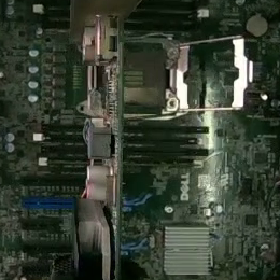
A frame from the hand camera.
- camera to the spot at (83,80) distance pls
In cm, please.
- 38.8 centimeters
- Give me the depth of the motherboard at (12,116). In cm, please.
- 37.9 centimeters
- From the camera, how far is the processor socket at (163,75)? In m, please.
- 0.399 meters
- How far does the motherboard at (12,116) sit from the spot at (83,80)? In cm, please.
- 7.4 centimeters
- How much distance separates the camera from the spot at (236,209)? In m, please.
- 0.415 meters
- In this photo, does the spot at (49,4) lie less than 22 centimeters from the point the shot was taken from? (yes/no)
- No
